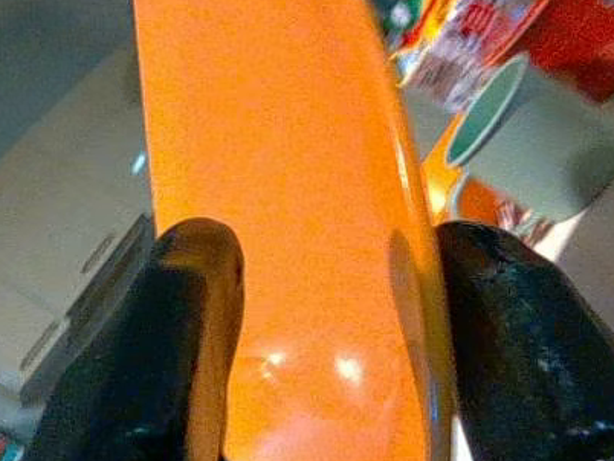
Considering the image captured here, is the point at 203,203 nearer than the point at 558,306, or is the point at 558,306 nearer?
the point at 558,306

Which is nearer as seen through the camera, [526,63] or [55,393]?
[55,393]

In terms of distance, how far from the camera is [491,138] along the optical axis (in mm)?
358

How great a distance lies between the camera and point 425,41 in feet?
1.949

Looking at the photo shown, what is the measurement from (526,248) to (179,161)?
174 millimetres

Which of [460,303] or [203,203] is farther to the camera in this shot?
[203,203]

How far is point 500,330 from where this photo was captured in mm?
70

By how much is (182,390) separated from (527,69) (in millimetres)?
354

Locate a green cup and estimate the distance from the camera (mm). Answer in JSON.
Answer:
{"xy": [530, 139], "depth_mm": 353}

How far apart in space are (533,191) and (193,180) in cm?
22.4

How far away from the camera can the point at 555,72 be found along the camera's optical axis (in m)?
0.413

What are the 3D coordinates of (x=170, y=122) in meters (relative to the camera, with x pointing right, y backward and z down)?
(-0.052, -0.234, -0.041)

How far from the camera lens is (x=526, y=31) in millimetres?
402

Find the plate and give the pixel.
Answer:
(272, 185)

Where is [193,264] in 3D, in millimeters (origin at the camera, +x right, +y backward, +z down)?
(-15, -80, 4)

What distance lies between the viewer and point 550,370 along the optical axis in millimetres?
63

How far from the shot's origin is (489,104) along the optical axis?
411 millimetres

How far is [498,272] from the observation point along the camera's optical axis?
0.246ft
